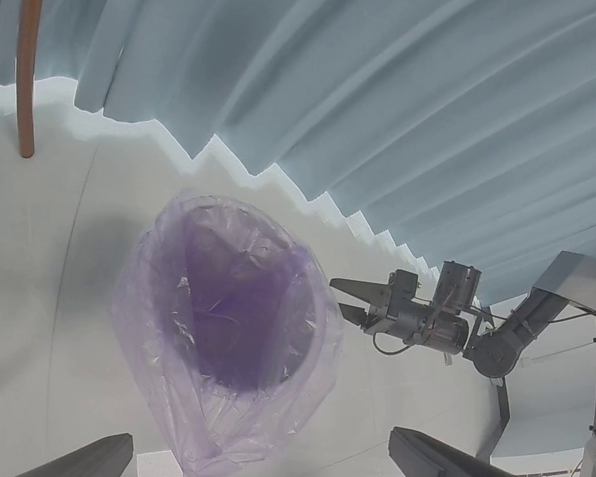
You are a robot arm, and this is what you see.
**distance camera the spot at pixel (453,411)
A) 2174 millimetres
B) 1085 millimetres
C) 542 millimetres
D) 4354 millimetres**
B

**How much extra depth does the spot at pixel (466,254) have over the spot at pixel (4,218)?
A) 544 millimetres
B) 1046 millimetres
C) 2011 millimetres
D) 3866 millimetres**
B

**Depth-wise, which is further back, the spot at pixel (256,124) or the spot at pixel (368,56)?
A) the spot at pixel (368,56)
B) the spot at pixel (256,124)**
B

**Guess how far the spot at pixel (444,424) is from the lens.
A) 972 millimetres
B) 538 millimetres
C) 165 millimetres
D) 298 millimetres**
A

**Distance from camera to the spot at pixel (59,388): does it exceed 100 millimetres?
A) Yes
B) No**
A

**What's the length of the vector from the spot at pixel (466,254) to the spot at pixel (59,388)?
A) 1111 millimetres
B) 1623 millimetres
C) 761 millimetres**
B

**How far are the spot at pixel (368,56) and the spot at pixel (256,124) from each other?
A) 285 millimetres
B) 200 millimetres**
A

